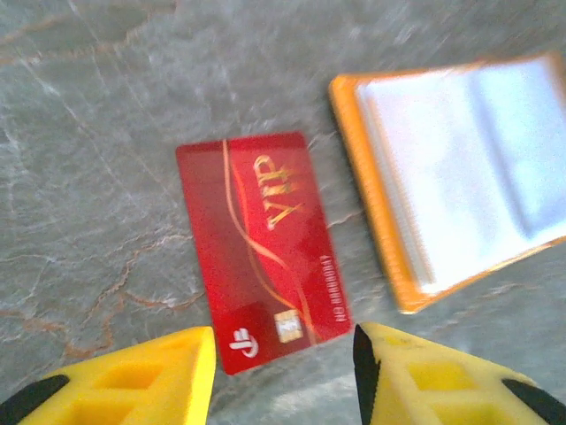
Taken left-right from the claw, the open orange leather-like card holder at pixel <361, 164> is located 3.2 centimeters to the right.
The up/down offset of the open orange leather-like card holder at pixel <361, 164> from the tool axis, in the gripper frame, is 2.7 centimeters up.
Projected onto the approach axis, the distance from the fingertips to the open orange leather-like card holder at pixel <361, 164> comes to 7.2 centimeters.
